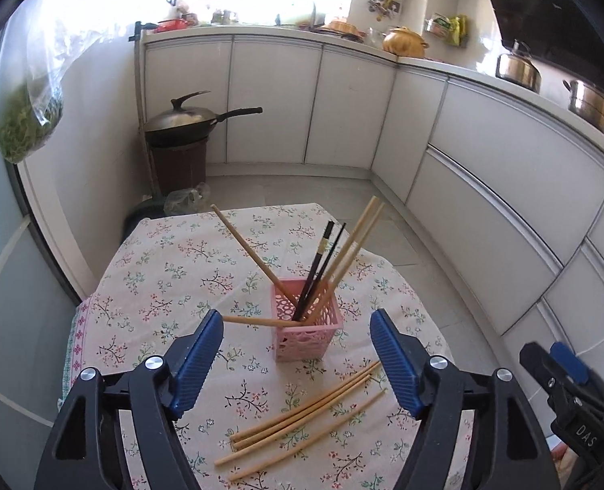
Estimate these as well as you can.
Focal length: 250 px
**How far is the spot at pixel <342, 399> from me, looking through this camera (millimeters)? Reply in plain English.**
The camera depth at the spot at pixel <342, 399> is 282 millimetres.

**Is the spot at pixel <403, 282> nearer the camera than the spot at pixel <231, 130>, or is it the reverse? Reply in plain English.**
Between the spot at pixel <403, 282> and the spot at pixel <231, 130>, the one that comes first in depth is the spot at pixel <403, 282>.

**depth from camera for the spot at pixel <451, 97>
Give it in millimeters. Reply in plain English.**
The estimated depth of the spot at pixel <451, 97> from the camera is 702 millimetres.

**Along the viewing direction, how far away is the spot at pixel <480, 211> (millimeters)? Reply in plain English.**
The range from the camera to the spot at pixel <480, 211> is 677 millimetres.

**Is the spot at pixel <191, 108> more distant from the camera than 300 millimetres? (Y/N)**
Y

**Can you tell if the spot at pixel <319, 171> is more than 730 millimetres away from the camera? (Y/N)**
Y

